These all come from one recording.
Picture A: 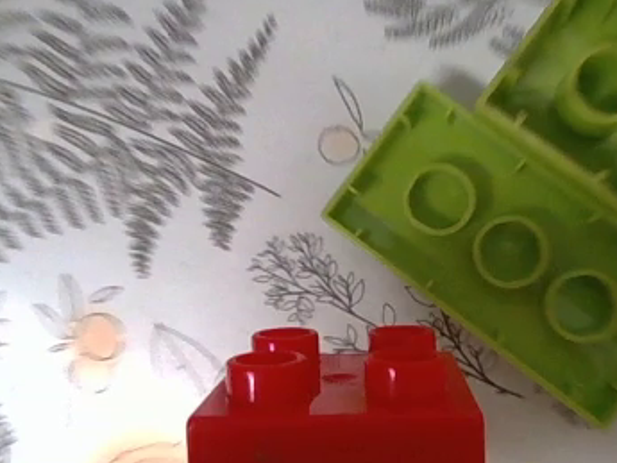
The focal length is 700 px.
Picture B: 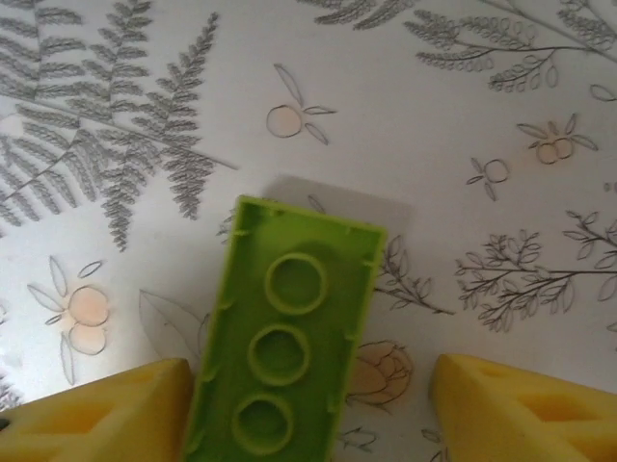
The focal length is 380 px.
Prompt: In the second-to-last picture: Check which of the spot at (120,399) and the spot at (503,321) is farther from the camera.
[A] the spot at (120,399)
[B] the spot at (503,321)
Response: A

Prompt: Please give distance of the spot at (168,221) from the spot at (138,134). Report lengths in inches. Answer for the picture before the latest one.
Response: 0.8 inches

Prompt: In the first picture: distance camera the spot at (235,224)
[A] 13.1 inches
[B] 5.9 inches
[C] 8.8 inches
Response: B

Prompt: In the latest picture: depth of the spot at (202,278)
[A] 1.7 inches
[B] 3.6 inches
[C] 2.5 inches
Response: B

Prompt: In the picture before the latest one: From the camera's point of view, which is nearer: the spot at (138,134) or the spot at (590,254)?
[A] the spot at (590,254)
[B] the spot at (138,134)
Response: A

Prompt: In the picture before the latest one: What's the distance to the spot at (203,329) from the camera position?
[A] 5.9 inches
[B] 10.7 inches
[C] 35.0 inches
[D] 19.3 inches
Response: A

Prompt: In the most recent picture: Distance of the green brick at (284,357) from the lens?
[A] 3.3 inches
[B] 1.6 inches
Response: A

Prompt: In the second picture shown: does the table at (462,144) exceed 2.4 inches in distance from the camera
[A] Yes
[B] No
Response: A

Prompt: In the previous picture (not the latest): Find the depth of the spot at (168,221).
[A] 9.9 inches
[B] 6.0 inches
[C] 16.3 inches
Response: B

